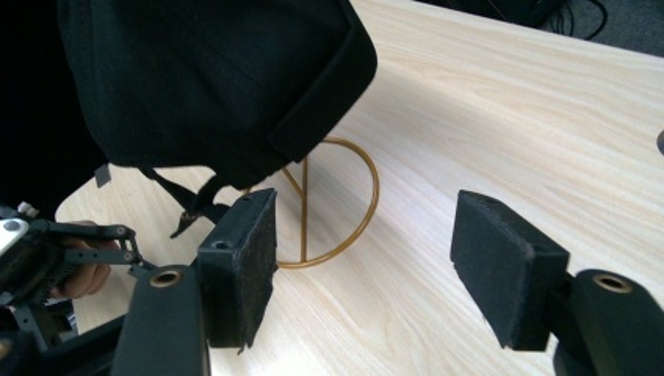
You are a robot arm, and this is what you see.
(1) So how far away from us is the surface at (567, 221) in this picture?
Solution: 26.4 cm
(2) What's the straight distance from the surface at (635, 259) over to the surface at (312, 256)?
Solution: 24.6 cm
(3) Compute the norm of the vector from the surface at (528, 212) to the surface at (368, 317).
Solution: 15.7 cm
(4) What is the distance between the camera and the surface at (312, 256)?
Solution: 32.2 cm
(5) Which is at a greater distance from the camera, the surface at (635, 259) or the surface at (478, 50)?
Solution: the surface at (478, 50)
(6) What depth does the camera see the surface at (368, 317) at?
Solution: 27.5 cm
